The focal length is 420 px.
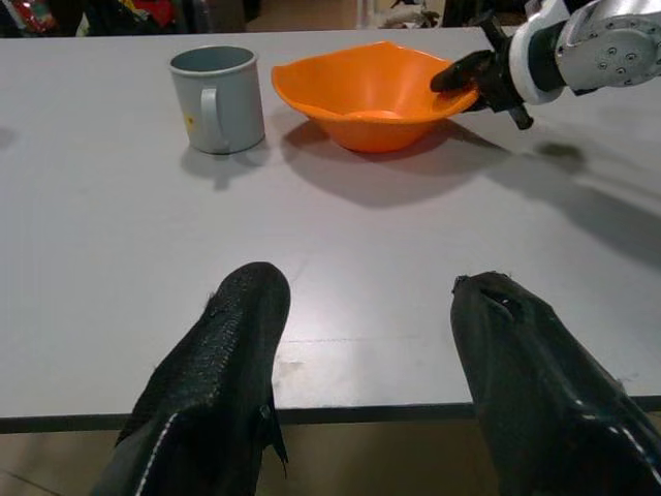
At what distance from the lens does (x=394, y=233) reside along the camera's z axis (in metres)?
0.323

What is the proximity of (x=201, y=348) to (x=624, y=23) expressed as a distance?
1.053ft

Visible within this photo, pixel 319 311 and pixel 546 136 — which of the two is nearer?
pixel 319 311

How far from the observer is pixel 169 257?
30.5 cm

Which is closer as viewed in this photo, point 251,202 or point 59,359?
point 59,359

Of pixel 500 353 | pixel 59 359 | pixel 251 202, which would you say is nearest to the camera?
pixel 500 353

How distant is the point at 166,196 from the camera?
363mm

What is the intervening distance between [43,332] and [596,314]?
0.339 m

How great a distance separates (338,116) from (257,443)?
0.317m

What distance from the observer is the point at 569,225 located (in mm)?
323

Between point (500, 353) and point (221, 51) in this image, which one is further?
point (221, 51)

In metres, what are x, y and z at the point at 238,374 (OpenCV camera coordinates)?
(-0.014, 0.019, 0.064)

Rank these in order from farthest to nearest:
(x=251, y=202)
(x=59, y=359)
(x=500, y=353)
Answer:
(x=251, y=202), (x=59, y=359), (x=500, y=353)

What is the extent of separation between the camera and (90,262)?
30.2 centimetres

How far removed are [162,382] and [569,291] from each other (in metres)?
0.276

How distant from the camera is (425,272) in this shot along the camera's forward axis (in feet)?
0.950

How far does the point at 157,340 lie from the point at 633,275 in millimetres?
310

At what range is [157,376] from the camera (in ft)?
0.209

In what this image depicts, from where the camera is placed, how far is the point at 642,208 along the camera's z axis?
33.6cm

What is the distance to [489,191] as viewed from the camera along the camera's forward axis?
1.184 feet

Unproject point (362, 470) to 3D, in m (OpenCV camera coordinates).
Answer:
(0.056, 0.437, 0.830)

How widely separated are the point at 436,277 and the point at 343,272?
0.063m

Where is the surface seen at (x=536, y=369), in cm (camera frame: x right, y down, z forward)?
(3.1, 1.8, 6.4)
